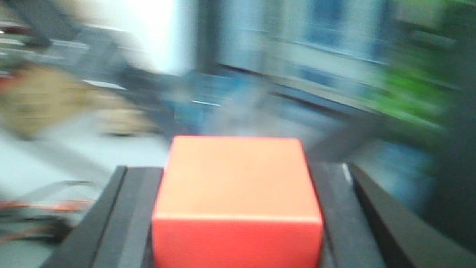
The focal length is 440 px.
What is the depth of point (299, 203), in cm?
8.9
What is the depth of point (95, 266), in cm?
7.7
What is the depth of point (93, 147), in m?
1.594
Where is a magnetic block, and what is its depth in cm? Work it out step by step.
Location: (239, 221)
Edges: (153, 219), (322, 219)
Span in pixels = 322 − 153 = 169 px
Real span ≈ 3.4 cm
Distance from the camera = focal length × real span ÷ span in pixels = 440 × 3.4 ÷ 169 = 8.9 cm
